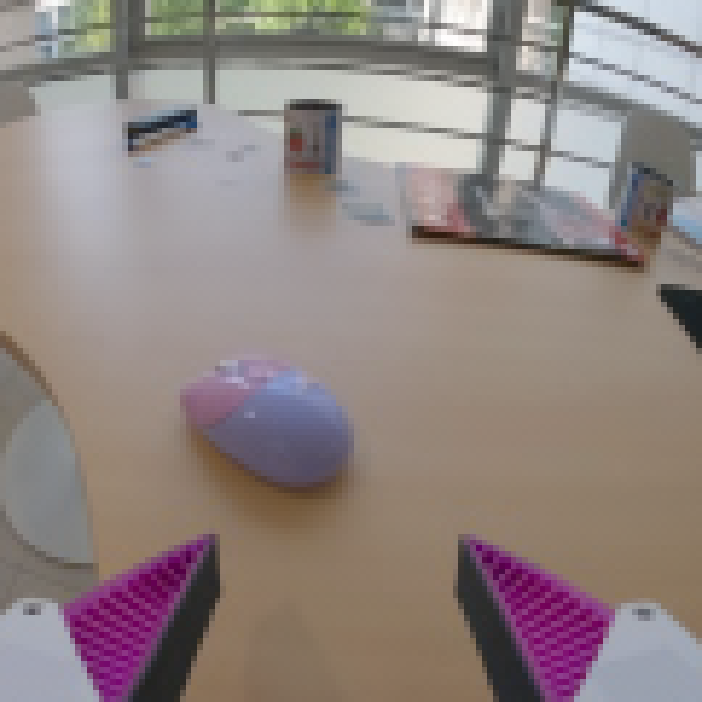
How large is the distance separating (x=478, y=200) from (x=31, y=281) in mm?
485

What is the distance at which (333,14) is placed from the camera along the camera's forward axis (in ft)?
5.117

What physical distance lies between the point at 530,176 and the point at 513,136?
18.0 centimetres

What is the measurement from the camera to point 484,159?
6.114 feet

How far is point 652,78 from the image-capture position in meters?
1.526

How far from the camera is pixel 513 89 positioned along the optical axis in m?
1.668

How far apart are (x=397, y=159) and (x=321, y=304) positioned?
1.700 metres

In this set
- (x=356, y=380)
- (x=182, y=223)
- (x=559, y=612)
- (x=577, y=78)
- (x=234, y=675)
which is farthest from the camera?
(x=577, y=78)

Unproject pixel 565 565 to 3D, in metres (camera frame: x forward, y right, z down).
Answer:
(0.228, 0.111, 0.110)

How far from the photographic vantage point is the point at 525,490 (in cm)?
26.5

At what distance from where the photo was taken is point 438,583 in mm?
219

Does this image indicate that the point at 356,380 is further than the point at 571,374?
No

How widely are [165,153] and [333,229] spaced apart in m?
0.339

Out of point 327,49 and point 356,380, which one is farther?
point 327,49

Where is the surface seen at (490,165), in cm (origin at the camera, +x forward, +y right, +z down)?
(187.1, 55.5, -73.6)

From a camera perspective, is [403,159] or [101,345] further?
[403,159]

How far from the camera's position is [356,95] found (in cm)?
175.6

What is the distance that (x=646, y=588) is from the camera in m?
0.214

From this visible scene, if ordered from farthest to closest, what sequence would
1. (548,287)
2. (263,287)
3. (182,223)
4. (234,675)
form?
(182,223) > (548,287) > (263,287) > (234,675)

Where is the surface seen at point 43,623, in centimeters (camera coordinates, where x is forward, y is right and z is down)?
(8.2, -6.6, 5.9)

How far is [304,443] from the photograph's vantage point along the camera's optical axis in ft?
0.815

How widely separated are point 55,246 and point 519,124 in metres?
1.795

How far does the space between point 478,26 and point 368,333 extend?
176.1cm
